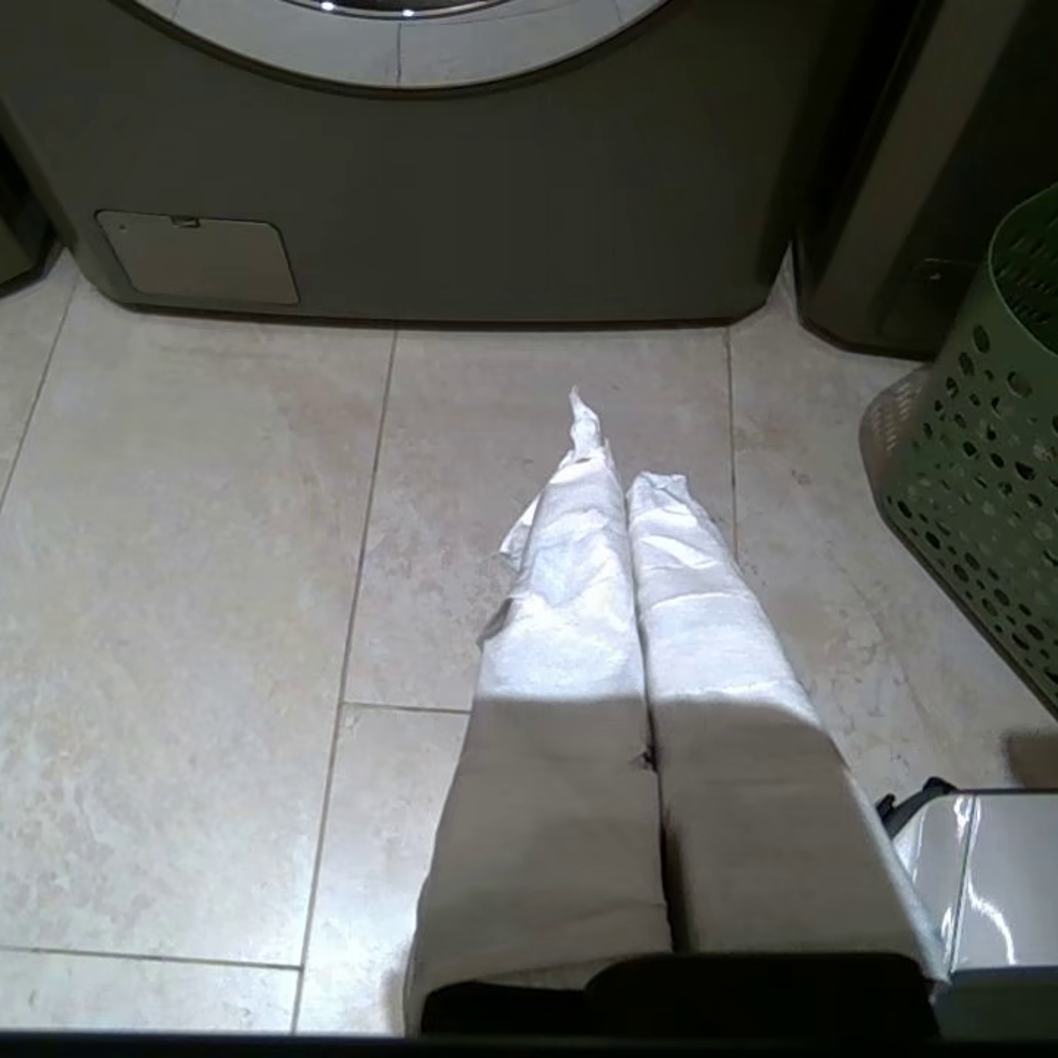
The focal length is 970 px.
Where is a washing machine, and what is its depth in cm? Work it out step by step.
Position in the image: (328, 159)
Opposite edges: (22, 162), (814, 162)
Size in the image = 814 - 22 = 792 px
Real size ≈ 63.6 cm
Depth = focal length * real size / size in the image = 970 * 63.6 / 792 = 77.9 cm
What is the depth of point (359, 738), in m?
0.780
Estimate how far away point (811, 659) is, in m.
0.827
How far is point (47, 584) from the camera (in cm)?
82.5
